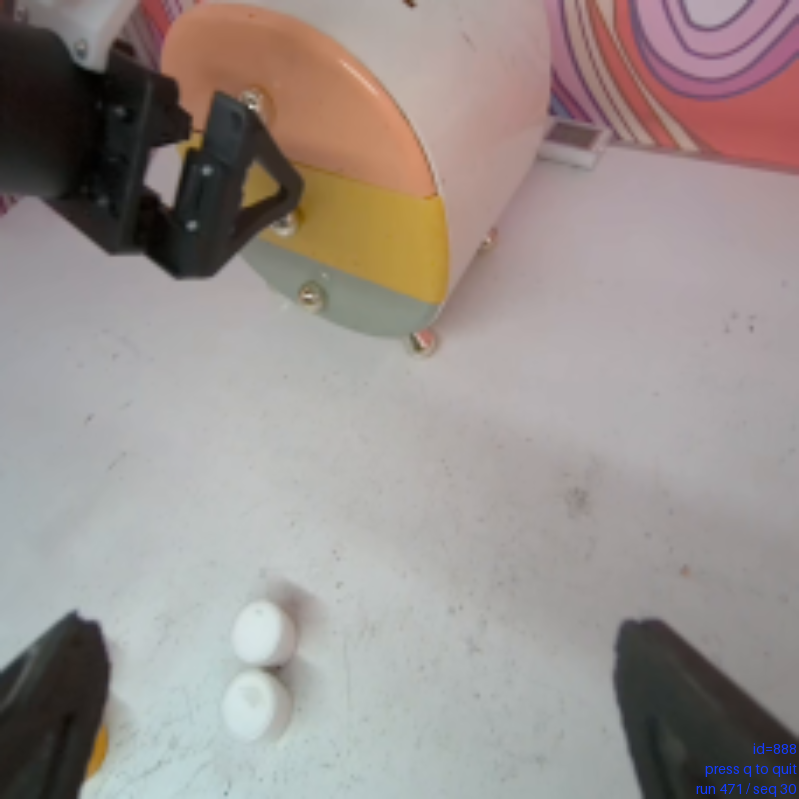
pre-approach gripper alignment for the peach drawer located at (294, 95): 46 mm left / 72 mm up
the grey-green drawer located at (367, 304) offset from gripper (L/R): 5 mm left
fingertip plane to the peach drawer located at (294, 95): 271 mm
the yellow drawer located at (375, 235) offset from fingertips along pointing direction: 277 mm
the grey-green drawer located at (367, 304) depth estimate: 406 mm
